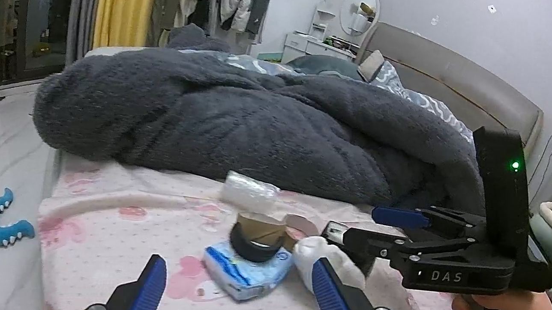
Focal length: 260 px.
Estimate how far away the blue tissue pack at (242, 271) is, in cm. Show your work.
Physical size ≈ 7.0 cm
Opposite edges: (205, 267), (284, 277)
Size in the image = √((284 − 205)² + (277 − 267)²) = 80 px
Distance from the camera = focal length × physical size ÷ size in the image = 260 × 7.0 ÷ 80 = 22.8 cm
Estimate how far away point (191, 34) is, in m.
0.692
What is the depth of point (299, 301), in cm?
21.6
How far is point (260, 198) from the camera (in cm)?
29.6
